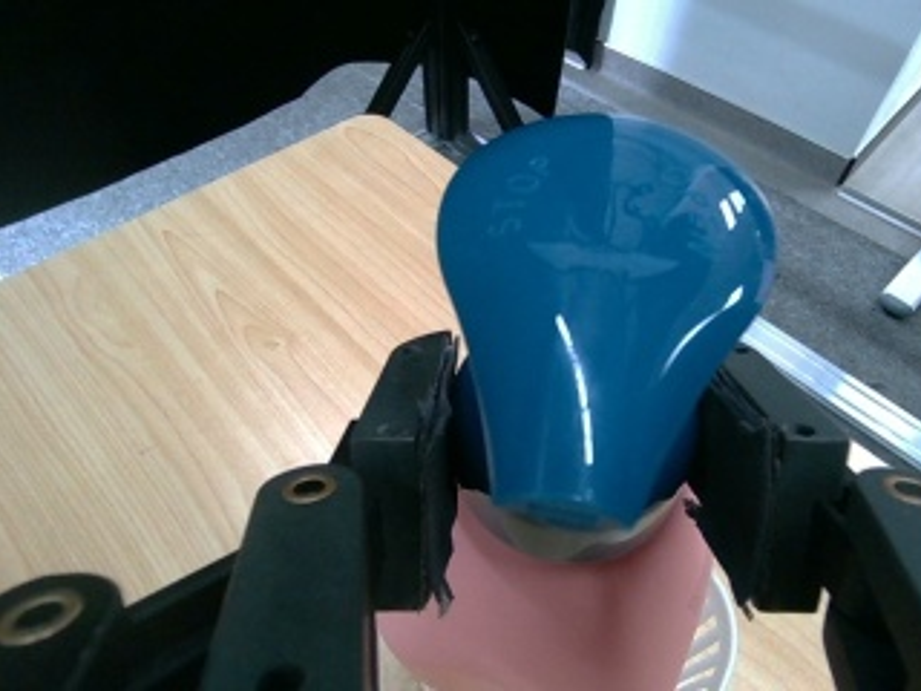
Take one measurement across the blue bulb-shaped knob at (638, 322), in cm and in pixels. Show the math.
Actual span ≈ 3.6 cm
Opposite edges: (461, 322), (746, 322)
Span in the image = 746 − 461 = 285 px
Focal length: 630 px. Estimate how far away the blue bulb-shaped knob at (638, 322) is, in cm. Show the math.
Distance = focal length × actual span ÷ span in the image = 630 × 3.6 ÷ 285 = 8.0 cm
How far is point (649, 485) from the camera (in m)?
0.07
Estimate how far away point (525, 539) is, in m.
0.08
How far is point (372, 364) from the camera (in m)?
0.38
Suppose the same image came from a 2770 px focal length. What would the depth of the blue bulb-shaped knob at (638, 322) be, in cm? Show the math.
Distance = focal length × actual span ÷ span in the image = 2770 × 3.6 ÷ 285 = 35.0 cm
